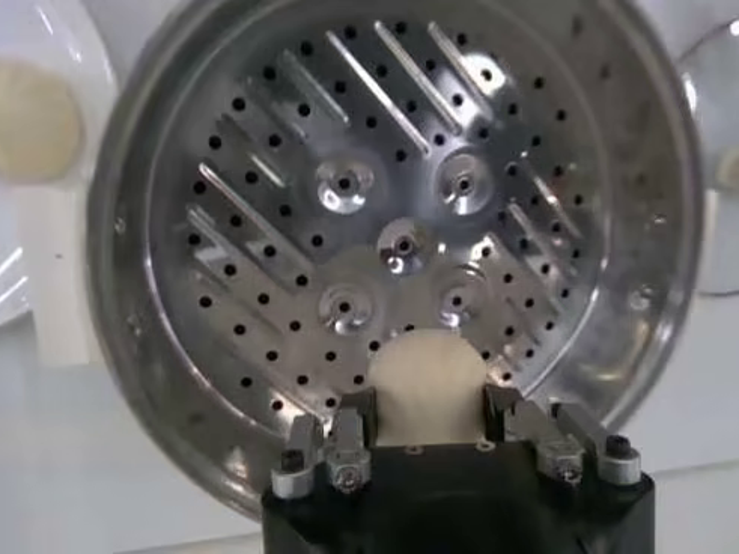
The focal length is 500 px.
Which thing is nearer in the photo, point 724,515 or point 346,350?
point 346,350

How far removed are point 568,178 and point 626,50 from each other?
8.5 centimetres

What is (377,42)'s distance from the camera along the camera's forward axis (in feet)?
0.86

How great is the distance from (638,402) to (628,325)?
1.87 inches

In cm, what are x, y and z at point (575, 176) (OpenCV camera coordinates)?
(12.9, -6.2, 30.1)

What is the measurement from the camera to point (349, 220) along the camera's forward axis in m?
0.29

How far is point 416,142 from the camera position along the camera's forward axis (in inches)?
11.02

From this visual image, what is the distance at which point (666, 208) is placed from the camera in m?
0.27

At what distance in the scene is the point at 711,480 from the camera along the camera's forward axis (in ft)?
1.87

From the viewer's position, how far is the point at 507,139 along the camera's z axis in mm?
288

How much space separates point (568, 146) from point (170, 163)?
0.22 metres

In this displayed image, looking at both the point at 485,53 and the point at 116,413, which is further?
the point at 116,413

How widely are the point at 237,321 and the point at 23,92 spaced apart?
0.23 metres

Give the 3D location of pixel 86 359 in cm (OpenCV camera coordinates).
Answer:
(-12.9, 3.8, 23.5)

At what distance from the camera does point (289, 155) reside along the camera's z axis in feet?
0.89

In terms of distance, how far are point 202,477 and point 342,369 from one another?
0.336 ft

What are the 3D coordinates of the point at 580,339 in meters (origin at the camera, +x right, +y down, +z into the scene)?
(0.143, 0.042, 0.326)

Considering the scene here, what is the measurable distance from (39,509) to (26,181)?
29.7cm

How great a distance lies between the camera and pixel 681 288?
26.1 cm

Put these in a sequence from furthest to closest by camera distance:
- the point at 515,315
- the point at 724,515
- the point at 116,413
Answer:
the point at 724,515
the point at 116,413
the point at 515,315

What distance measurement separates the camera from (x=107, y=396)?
447 mm

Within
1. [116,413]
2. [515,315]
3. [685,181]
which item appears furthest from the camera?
[116,413]

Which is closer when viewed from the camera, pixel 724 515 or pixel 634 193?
pixel 634 193
